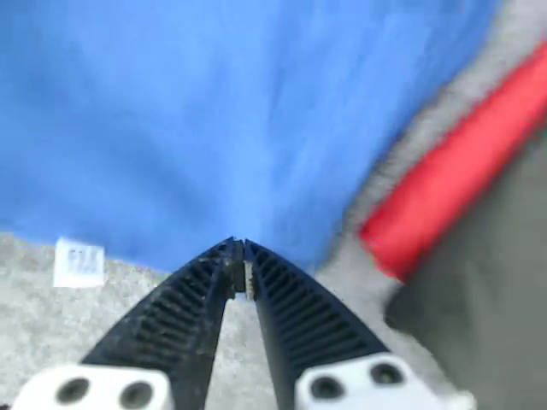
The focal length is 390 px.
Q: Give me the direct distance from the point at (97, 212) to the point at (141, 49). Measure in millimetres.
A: Roughly 60 mm.
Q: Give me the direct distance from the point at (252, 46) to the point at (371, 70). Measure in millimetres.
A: Roughly 39 mm.
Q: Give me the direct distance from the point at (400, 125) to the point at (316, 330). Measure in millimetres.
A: Roughly 76 mm.
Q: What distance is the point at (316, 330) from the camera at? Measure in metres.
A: The depth is 0.09 m.
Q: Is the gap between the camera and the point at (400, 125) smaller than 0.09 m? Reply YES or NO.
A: NO
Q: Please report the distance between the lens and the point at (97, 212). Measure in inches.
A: Maybe 6 in.
